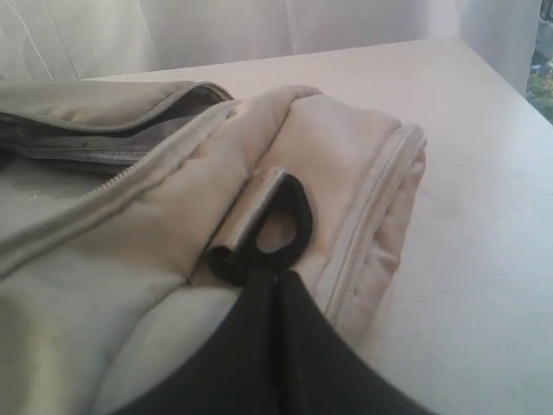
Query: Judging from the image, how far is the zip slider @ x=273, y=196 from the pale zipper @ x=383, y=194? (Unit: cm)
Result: 4.6 centimeters or so.
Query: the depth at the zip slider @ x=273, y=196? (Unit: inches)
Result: Looks like 6.0 inches.
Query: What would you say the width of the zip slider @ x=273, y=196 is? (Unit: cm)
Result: It's about 3.0 centimeters across.
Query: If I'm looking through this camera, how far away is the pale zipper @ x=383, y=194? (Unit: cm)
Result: 16.7 centimeters or so.
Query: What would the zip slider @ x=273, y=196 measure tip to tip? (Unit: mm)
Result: Approximately 45 millimeters.
